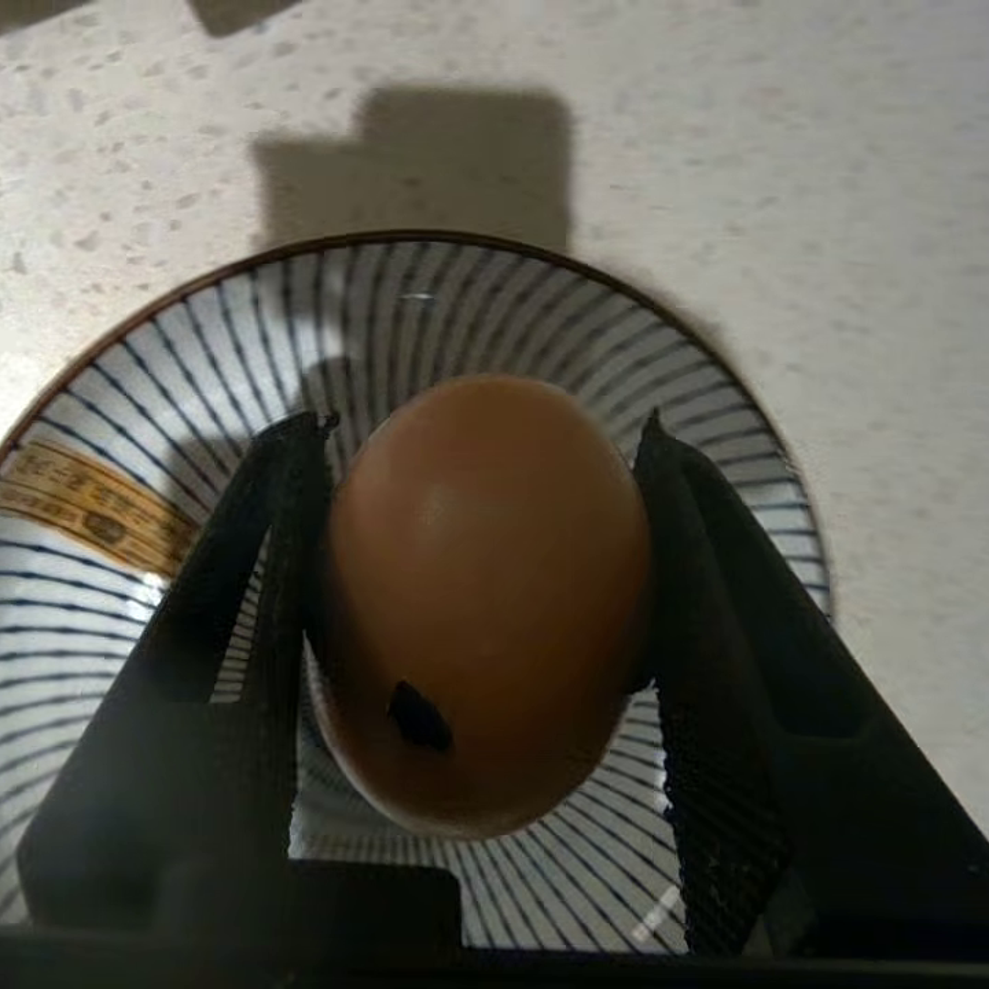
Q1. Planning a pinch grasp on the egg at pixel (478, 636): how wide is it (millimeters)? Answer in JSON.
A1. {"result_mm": 37}

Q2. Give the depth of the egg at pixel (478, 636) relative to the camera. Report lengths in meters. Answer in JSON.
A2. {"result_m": 0.094}

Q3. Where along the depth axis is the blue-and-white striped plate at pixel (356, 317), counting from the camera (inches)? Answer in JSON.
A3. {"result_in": 6.4}

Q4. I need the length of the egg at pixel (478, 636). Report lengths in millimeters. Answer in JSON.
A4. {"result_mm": 55}

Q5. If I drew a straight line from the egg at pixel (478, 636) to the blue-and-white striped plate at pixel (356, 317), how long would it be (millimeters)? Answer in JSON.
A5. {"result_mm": 85}

